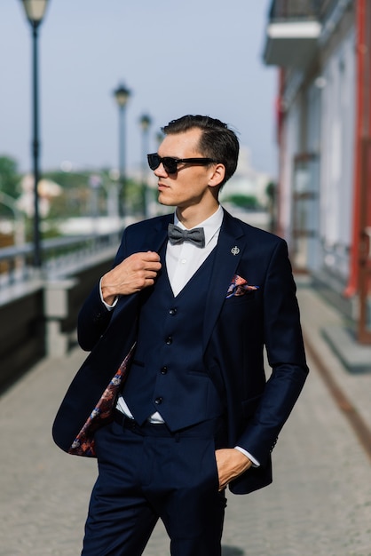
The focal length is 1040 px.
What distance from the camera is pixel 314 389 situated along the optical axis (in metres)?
10.9

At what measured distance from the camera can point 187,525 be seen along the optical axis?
3.26 metres

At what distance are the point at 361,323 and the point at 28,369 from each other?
403 centimetres

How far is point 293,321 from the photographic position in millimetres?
3326

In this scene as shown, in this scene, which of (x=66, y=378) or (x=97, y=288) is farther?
(x=66, y=378)

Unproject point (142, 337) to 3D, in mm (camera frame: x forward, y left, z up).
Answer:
(3338, 138, -192)

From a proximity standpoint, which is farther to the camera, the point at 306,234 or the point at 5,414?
the point at 306,234

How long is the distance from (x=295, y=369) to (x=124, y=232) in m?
0.73

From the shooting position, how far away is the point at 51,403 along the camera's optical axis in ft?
33.0

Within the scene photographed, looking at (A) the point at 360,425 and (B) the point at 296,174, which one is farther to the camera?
(B) the point at 296,174

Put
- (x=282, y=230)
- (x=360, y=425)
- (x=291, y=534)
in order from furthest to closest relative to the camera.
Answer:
(x=282, y=230) > (x=360, y=425) > (x=291, y=534)

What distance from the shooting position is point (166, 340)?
3.26 metres

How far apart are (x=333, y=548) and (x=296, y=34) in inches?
827

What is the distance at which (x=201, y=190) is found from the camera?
3.33 metres

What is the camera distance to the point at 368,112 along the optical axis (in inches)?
658

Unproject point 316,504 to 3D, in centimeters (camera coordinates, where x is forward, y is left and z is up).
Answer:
(640, -81, -140)

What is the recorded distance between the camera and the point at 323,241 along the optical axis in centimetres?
2308

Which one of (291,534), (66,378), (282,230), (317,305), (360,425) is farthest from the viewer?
(282,230)

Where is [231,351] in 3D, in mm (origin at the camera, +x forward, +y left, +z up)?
(3256, -143, -229)

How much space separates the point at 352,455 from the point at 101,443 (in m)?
4.74

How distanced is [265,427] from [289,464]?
4.43 metres

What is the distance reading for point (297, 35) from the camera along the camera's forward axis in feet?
82.6

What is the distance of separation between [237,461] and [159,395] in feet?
1.03
